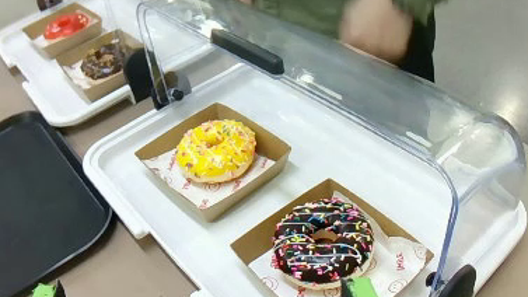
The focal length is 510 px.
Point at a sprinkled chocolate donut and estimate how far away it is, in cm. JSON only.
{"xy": [324, 240], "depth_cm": 44.0}
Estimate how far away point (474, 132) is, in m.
0.34
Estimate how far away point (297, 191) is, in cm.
54.5
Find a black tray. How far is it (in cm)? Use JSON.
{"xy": [3, 209], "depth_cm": 60.8}
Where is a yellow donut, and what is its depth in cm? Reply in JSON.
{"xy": [214, 150], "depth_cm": 56.9}
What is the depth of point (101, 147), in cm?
62.8
